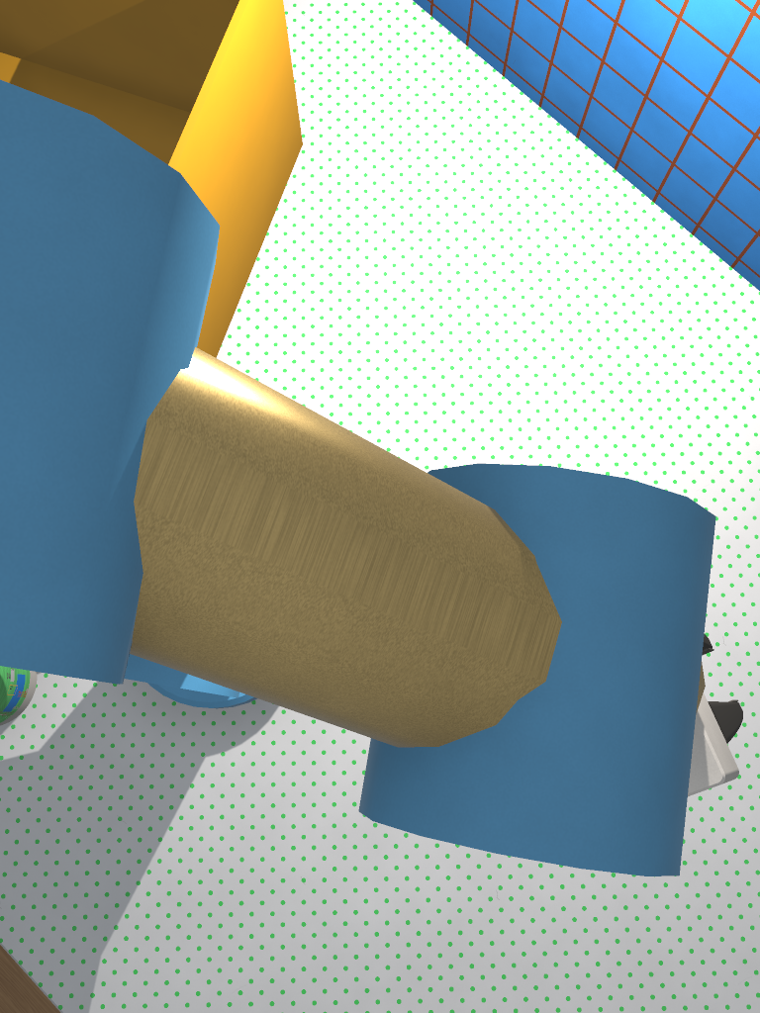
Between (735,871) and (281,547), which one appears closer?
(281,547)

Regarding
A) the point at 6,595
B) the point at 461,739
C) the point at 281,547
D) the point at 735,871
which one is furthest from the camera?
the point at 735,871

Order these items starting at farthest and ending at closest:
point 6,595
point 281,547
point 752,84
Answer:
1. point 752,84
2. point 281,547
3. point 6,595

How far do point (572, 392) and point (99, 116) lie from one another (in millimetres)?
448

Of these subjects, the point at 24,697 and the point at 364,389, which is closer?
the point at 24,697

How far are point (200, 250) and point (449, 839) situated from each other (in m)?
0.170

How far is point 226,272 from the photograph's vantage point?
2.398 feet

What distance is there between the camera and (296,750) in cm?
71.8

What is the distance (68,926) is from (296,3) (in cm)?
74.9

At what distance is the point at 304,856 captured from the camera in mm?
703

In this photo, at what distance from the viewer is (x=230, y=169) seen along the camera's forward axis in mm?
664

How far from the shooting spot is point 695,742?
434 millimetres

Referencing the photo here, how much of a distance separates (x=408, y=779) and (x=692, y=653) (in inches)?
3.71

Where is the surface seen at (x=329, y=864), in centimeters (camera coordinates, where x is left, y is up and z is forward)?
(3.6, -25.2, 70.2)

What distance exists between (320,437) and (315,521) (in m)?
0.024

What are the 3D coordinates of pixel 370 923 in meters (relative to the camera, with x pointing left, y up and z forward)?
(0.007, -0.290, 0.694)

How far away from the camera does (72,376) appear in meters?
0.197

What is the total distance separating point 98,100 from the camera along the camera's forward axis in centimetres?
82.4

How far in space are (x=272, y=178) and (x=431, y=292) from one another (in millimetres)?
151

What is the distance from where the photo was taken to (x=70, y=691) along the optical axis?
72.7 centimetres

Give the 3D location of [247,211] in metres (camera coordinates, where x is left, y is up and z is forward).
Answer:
(0.097, 0.217, 0.733)

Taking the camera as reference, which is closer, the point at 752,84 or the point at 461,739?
the point at 461,739

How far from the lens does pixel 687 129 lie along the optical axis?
0.711 m
